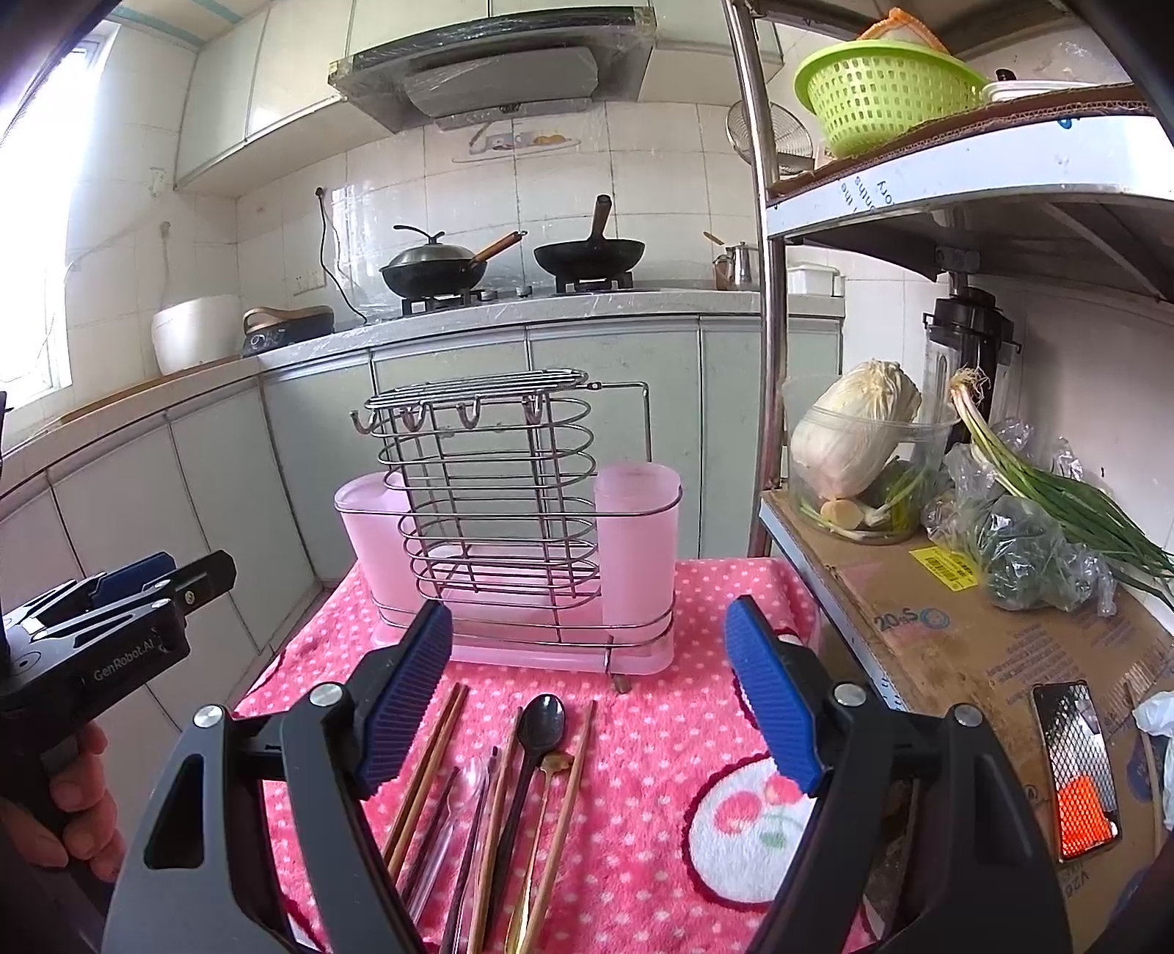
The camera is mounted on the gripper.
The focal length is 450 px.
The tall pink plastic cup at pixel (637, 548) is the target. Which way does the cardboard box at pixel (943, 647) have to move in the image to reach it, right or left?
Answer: Left
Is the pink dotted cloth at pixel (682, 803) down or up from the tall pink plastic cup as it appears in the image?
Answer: Down
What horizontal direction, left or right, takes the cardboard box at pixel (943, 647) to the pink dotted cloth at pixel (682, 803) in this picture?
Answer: Left
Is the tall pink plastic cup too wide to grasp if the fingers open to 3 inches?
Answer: No
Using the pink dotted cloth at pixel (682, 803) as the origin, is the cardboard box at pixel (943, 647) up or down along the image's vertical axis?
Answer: Up
